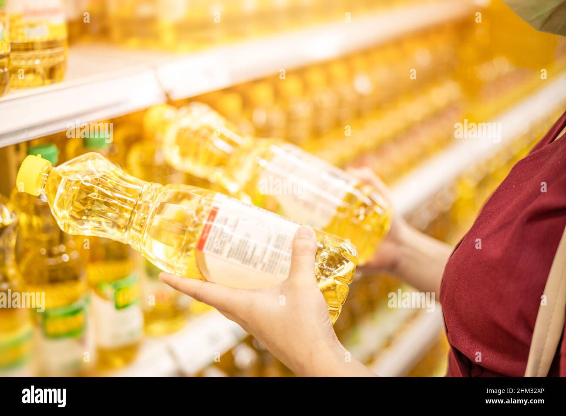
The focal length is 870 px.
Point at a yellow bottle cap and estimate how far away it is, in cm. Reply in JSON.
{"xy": [31, 174], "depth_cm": 66.0}
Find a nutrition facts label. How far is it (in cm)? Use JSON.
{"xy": [244, 245], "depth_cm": 66.9}
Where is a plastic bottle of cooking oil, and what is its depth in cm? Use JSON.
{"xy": [183, 226], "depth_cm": 70.8}
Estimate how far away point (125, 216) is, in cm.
72.9
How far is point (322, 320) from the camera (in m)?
0.647
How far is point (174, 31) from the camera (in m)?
0.904
